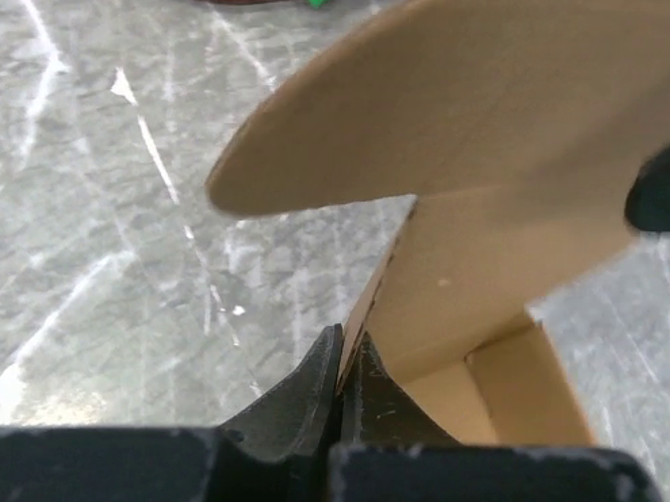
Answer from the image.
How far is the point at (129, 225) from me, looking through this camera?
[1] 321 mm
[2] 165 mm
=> 1
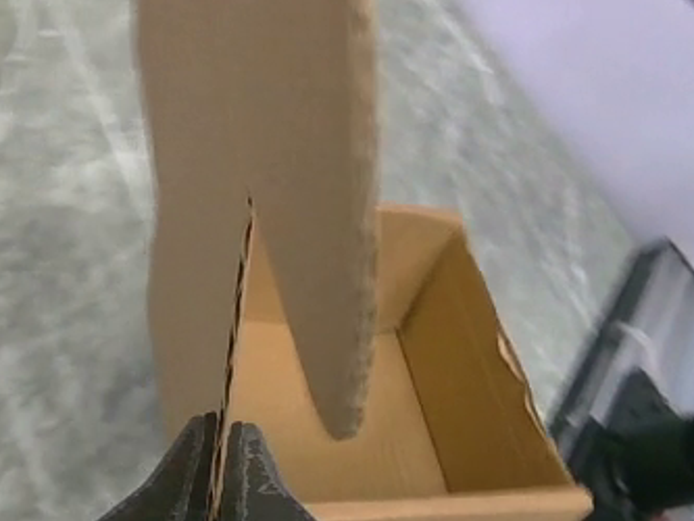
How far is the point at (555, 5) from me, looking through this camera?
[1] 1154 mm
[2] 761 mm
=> 2
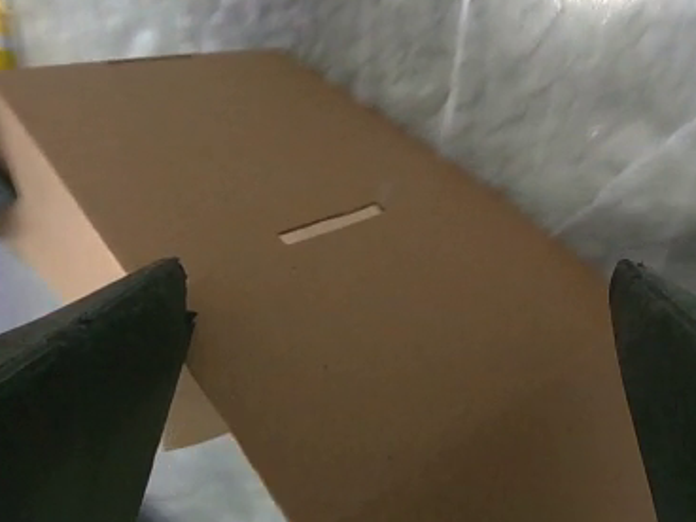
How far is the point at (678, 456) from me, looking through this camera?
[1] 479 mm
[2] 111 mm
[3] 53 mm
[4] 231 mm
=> 2
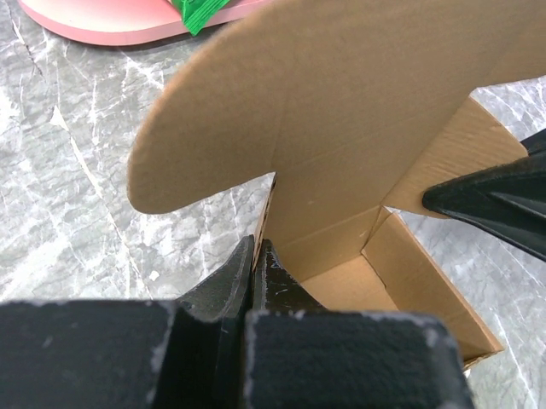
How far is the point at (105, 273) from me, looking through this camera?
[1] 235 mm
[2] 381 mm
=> 1
